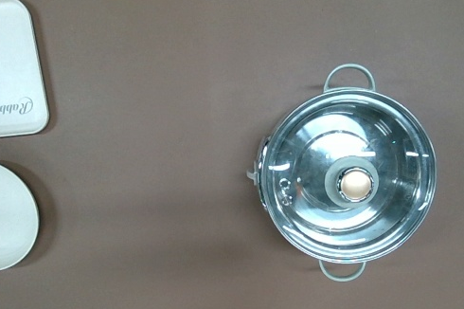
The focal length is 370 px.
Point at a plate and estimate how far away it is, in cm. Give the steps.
Pixel: (5, 221)
Opposite edges: (4, 168), (4, 268)
Size in the image = 268 − 168 = 100 px
Physical size ≈ 18.0 cm
Distance = focal length × physical size ÷ size in the image = 370 × 18.0 ÷ 100 = 66.6 cm
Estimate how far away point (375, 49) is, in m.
0.60
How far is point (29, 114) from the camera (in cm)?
62.2
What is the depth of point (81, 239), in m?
0.66
